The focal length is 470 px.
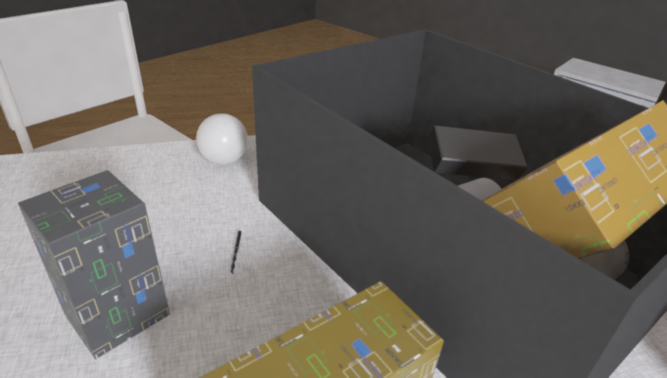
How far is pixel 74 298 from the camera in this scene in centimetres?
34.1

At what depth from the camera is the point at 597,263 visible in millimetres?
410

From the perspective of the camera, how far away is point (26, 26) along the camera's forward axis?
1293 mm

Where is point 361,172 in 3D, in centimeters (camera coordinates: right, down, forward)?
(2.3, -1.4, 38.5)

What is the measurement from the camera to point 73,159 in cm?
62.5

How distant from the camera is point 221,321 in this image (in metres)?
0.420

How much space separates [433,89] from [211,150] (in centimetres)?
30.5

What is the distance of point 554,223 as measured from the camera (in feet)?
1.047

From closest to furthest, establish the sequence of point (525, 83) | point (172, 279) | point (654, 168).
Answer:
point (654, 168)
point (172, 279)
point (525, 83)

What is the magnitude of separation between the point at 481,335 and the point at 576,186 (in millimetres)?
123

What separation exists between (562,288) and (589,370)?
0.052 meters

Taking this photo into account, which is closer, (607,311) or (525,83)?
(607,311)

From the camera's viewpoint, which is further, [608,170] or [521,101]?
[521,101]

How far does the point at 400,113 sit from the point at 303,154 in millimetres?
252

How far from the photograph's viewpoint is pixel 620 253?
16.95 inches

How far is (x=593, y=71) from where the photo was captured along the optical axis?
2.089m

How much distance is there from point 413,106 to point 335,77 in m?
0.165

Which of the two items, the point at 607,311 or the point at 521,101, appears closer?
the point at 607,311

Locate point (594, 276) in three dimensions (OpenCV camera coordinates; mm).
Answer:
(140, 47, 250)

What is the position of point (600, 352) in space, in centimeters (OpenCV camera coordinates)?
(15.0, 9.2, 26.2)

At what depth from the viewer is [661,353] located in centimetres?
41.6

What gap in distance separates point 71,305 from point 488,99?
0.483 metres

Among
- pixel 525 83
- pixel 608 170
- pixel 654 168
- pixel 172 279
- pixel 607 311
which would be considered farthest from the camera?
pixel 525 83
